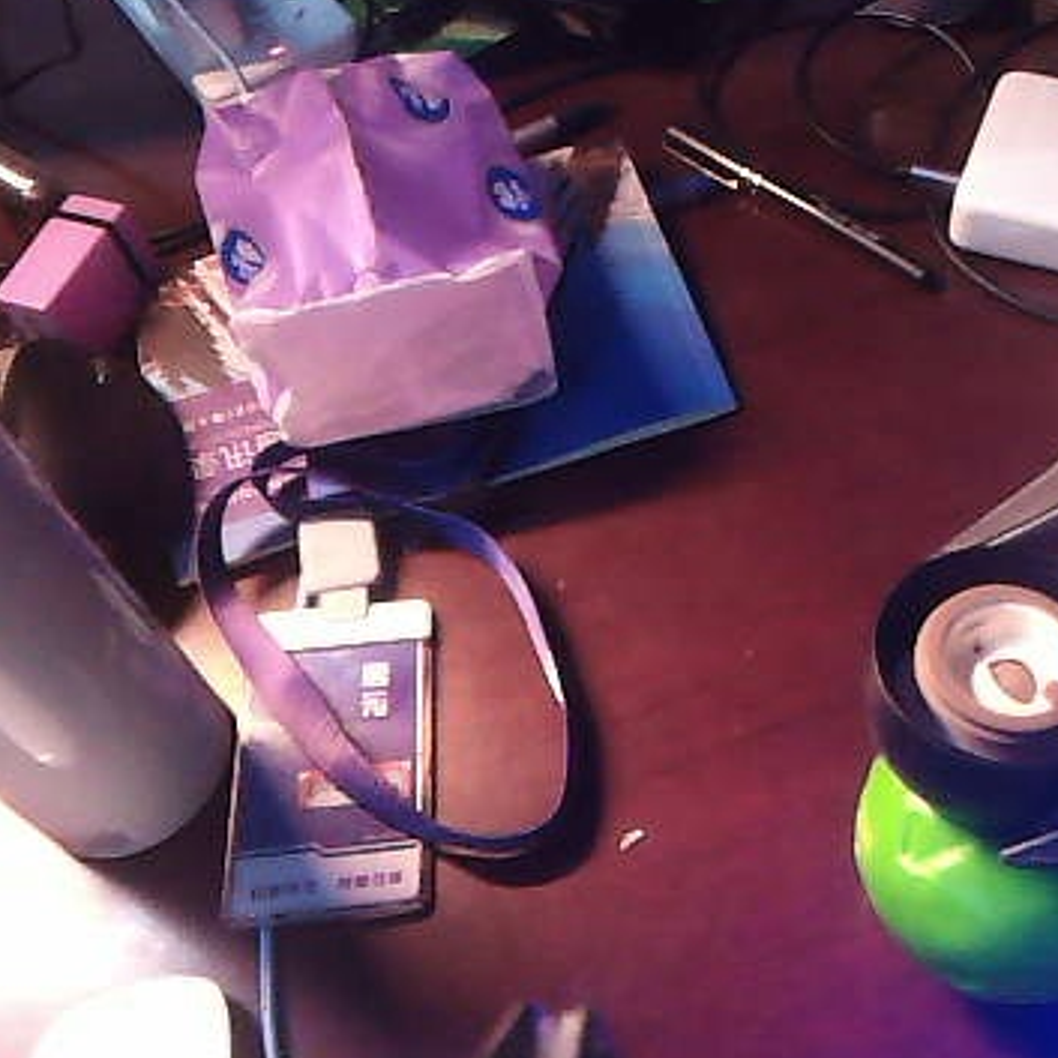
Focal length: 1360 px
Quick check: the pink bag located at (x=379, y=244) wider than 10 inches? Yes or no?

no

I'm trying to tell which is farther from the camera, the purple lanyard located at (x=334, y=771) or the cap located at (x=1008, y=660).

purple lanyard

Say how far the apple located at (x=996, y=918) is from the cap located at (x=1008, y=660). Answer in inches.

2.5

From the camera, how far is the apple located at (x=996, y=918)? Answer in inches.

12.9

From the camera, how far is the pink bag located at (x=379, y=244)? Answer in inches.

17.1

